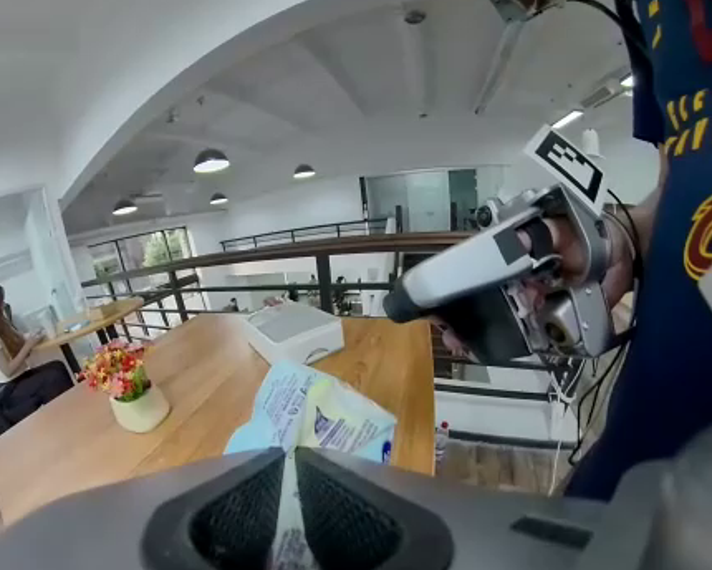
* **farther target (the surface at (252,385), the surface at (144,400)):** The surface at (252,385)
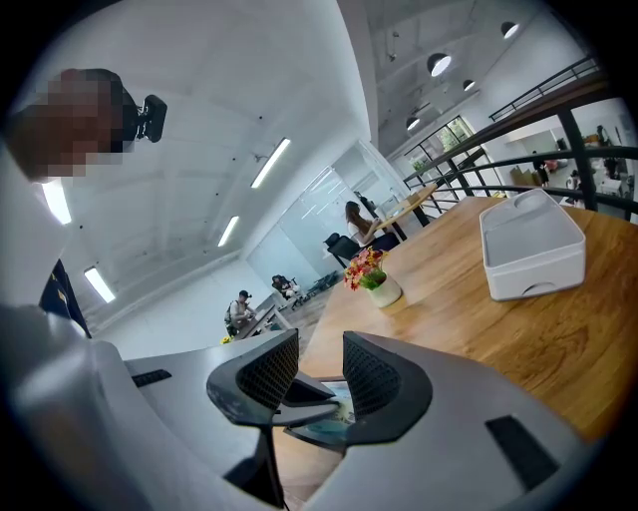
* **farther target (the surface at (422,181), the surface at (329,363)):** The surface at (422,181)
